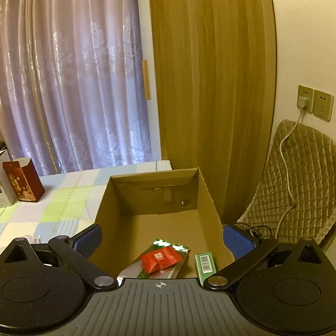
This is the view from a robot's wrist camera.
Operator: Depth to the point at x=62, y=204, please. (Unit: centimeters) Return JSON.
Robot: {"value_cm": 55.0}
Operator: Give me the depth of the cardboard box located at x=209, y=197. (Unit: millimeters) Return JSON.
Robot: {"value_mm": 352}
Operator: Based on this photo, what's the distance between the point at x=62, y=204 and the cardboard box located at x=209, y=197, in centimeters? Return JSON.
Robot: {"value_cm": 46.3}
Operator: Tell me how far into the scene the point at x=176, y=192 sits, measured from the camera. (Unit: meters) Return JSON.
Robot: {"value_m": 0.467}
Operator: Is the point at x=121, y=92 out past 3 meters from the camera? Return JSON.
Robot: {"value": false}
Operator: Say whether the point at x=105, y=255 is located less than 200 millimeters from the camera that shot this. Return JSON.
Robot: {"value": false}
